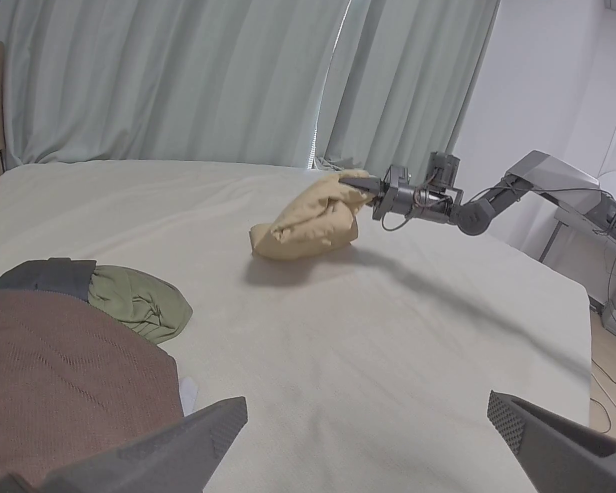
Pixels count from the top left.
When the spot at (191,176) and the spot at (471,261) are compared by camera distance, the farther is the spot at (191,176).
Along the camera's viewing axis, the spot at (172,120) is 102.4 centimeters out.
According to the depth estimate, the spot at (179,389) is 21.9 centimeters from the camera.
